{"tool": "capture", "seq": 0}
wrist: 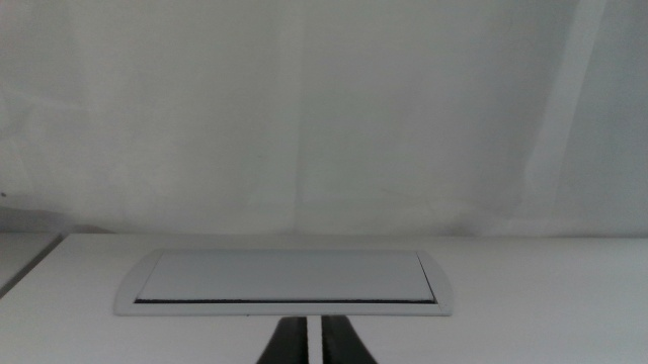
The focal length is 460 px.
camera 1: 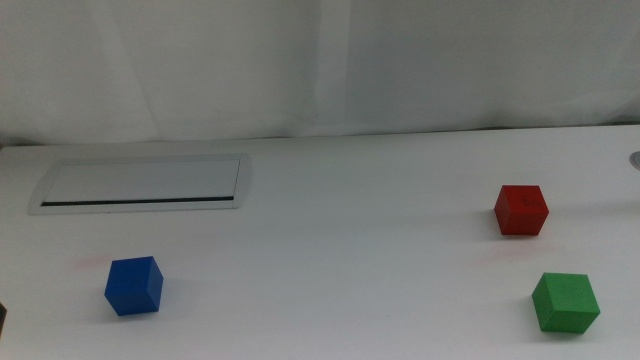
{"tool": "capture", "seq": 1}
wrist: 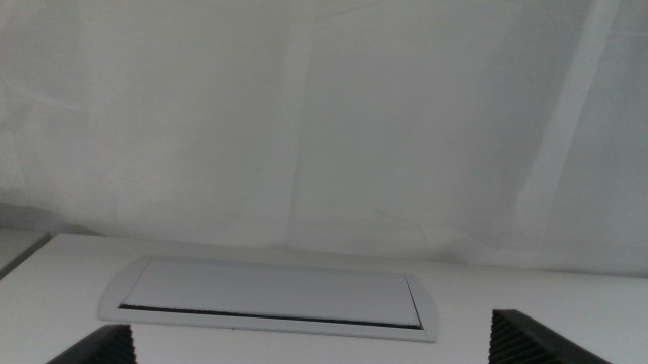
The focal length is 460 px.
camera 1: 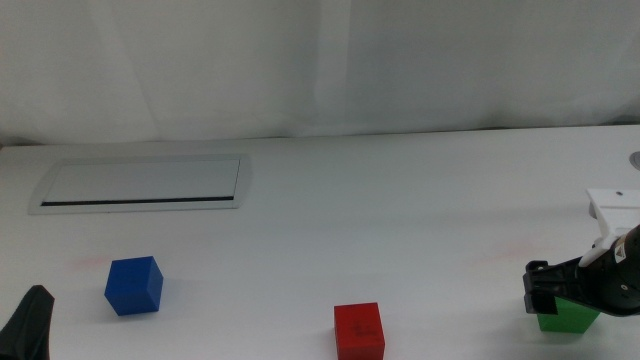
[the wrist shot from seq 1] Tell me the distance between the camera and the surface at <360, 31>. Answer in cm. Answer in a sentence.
The distance between the lens and the surface at <360, 31> is 47.7 cm.
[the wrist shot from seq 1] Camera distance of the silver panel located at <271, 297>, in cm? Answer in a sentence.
The camera's distance to the silver panel located at <271, 297> comes out to 47.9 cm.
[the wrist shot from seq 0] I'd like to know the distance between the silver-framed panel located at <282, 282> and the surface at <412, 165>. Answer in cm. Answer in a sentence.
distance from the silver-framed panel located at <282, 282> to the surface at <412, 165> is roughly 20.8 cm
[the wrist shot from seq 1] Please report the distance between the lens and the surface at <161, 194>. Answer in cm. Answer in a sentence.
Measured from the camera, the surface at <161, 194> is 55.9 cm away.
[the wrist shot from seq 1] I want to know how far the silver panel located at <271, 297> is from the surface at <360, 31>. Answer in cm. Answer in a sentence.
The distance separating the silver panel located at <271, 297> and the surface at <360, 31> is roughly 29.2 cm.
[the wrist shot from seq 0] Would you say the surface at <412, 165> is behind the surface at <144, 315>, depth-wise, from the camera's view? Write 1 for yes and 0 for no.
1
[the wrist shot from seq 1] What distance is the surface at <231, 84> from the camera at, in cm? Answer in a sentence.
The camera is separated from the surface at <231, 84> by 49.9 cm.
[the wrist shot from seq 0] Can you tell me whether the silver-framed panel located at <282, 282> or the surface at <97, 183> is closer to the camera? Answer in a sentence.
Between the silver-framed panel located at <282, 282> and the surface at <97, 183>, the one more in the foreground is the silver-framed panel located at <282, 282>.
